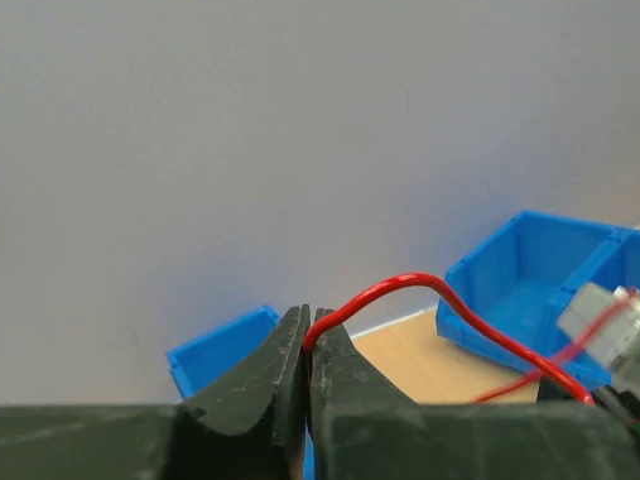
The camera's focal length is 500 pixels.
Of the surface at x=434, y=129 and the surface at x=581, y=212, which has the smaller depth? -> The surface at x=434, y=129.
Guess how far the surface at x=394, y=140 is from the lens. Report lengths in centimetres. -> 66.4 cm.
Is the surface at x=307, y=126 more distant from the camera than 100 cm? Answer yes or no. -> No.
